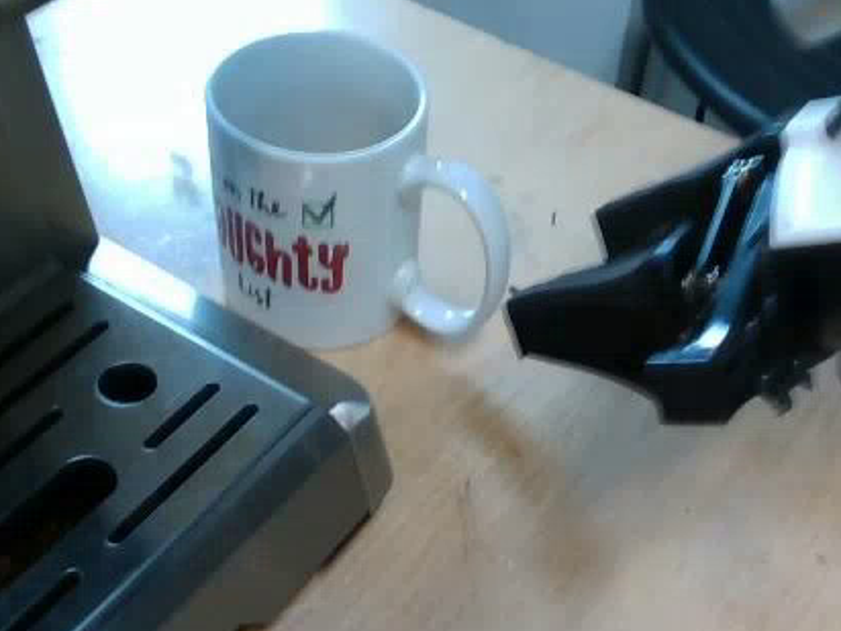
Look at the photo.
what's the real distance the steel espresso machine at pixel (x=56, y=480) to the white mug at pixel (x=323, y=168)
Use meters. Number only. 0.139
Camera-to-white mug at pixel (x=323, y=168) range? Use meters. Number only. 0.422
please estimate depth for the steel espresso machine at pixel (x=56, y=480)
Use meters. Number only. 0.369
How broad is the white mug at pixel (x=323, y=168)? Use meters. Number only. 0.097
